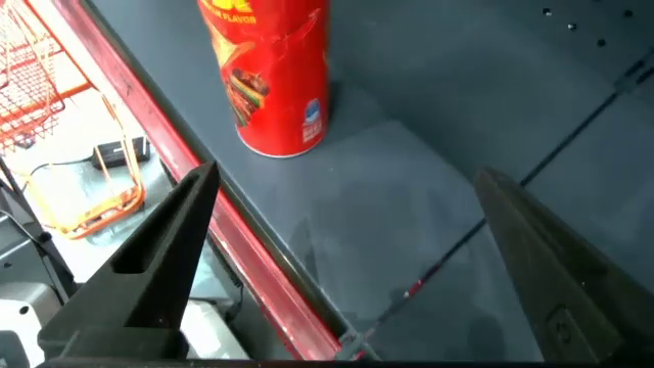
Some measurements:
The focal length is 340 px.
Input: The point at <189, 105> closer than the point at <227, 38>? Yes or no?
Output: No.
Input: The point at <125, 223> closer than the point at <565, 195>? Yes or no?
Output: No.
Input: How far away does the point at <328, 161> sit from the point where this was shot (meters)?
Output: About 0.240 metres from the camera.
Input: Distance, the point at <521, 176> to the point at <227, 38> (meters)?
Output: My estimate is 0.215 metres.
Input: Are the camera and the point at <521, 176> separated by more than 0.3 metres? Yes or no?
Output: No.
Input: How far from the camera would you say the point at <449, 103> is (meters)?
Output: About 0.269 metres from the camera.
